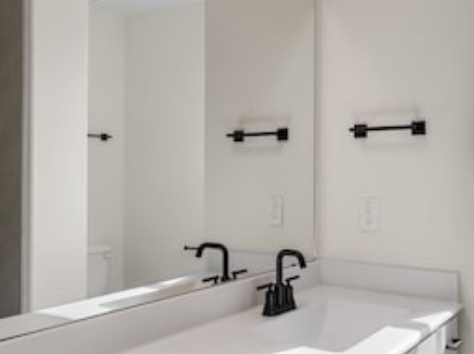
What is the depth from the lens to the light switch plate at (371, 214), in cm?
210.4
